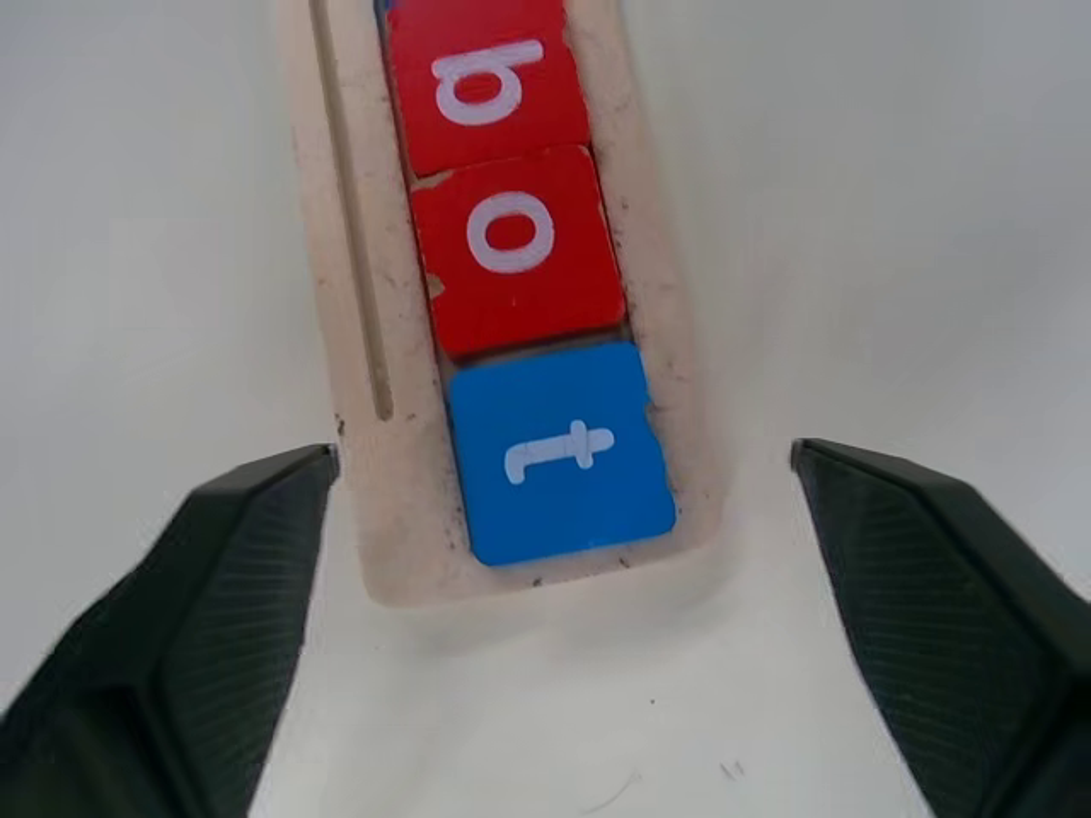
**Judging by the image, how wide do you think the blue block located at (563, 469) is?**
approx. 3.0 cm

**How wide does the hand have to open to take the red block located at (513, 234)?**
approx. 3.1 cm

**Could you estimate how far the blue block located at (563, 469) is from the camera?**
approx. 10.3 cm

